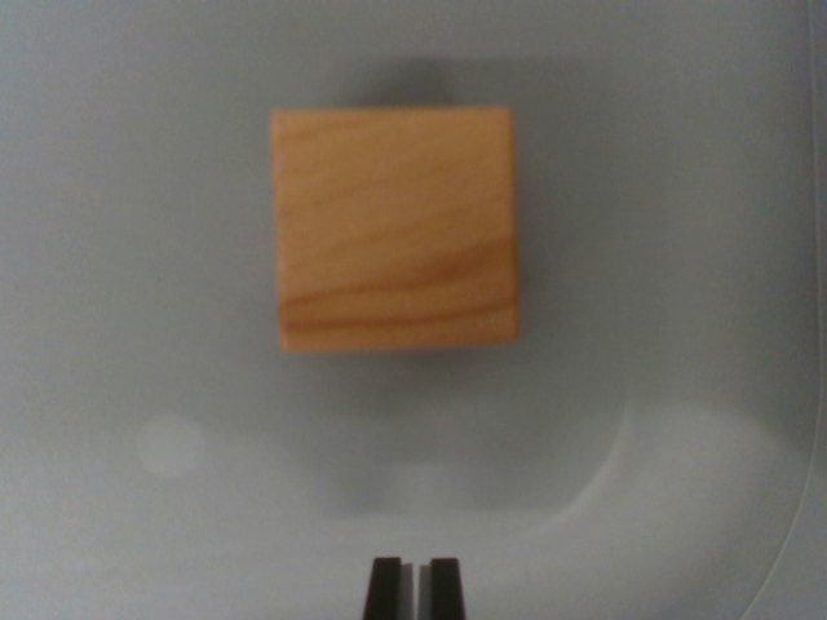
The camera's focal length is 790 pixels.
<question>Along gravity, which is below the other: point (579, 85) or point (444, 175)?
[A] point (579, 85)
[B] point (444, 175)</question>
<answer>[A] point (579, 85)</answer>
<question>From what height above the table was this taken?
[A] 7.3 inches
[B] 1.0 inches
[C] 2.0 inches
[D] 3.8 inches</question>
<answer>[A] 7.3 inches</answer>
